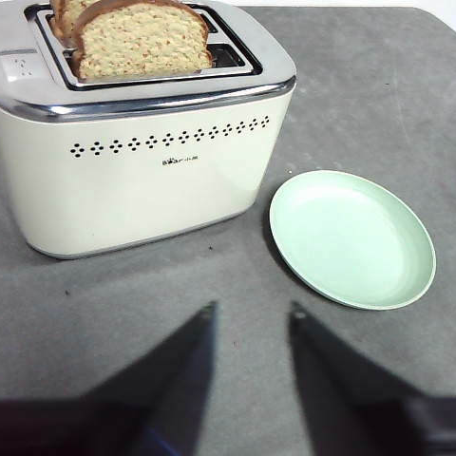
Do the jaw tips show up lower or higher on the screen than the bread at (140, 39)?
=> Lower
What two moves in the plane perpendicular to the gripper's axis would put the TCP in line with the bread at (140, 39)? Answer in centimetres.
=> Left by 8.4 cm, up by 9.1 cm
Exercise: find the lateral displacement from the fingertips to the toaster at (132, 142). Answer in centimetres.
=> Left by 8.9 cm
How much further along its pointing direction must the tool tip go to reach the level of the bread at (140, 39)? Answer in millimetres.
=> 235 mm
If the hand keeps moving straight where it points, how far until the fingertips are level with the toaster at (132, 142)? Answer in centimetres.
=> 20.8 cm
